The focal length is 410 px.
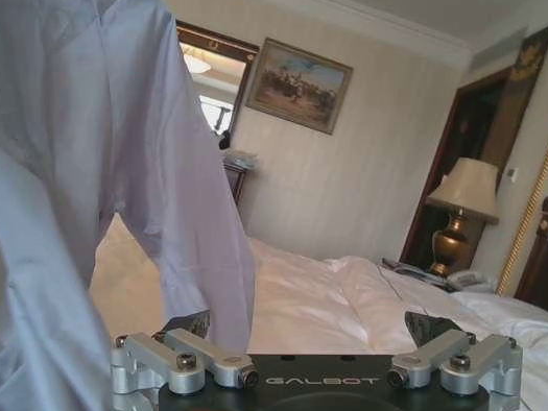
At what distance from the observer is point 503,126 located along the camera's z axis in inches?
106.36

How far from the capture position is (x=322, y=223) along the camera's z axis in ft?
12.483

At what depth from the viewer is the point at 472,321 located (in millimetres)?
1200

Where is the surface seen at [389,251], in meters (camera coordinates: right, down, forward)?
(1.104, 0.445, 3.838)

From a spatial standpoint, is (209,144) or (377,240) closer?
(209,144)

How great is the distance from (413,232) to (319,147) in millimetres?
1165

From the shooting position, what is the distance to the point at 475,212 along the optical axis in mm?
2311

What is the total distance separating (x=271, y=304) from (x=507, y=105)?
2547 millimetres

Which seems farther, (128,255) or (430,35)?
(430,35)

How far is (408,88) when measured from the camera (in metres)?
3.711

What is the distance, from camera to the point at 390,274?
5.127 feet

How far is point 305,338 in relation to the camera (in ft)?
2.518

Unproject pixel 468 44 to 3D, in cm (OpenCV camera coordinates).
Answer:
(174.3, -144.8, 364.7)

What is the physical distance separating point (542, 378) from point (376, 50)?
3.435 meters

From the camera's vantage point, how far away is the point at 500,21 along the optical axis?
3.153 meters

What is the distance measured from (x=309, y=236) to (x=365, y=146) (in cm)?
97.7

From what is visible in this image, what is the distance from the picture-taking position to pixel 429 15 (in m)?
3.417

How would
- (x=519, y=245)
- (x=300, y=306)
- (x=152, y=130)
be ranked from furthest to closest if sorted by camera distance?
(x=519, y=245)
(x=300, y=306)
(x=152, y=130)

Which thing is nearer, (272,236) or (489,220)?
(489,220)

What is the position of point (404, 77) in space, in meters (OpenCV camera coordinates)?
(1.183, -1.157, 3.702)

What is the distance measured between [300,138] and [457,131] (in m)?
1.412

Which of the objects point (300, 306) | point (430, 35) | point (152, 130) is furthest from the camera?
point (430, 35)

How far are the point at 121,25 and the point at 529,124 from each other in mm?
2685
